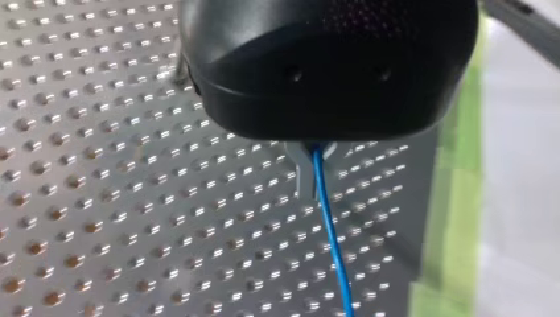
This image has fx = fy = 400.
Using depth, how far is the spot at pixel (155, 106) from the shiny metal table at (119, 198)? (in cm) I'd say 6.8 centimetres.
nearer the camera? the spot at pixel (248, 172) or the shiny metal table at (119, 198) The shiny metal table at (119, 198) is nearer the lens.
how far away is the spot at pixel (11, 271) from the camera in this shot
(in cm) 20.3 centimetres, roughly.
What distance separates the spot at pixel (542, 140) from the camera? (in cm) Maybe 42.4 centimetres.
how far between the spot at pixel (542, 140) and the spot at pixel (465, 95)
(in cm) Just about 10.4 centimetres.
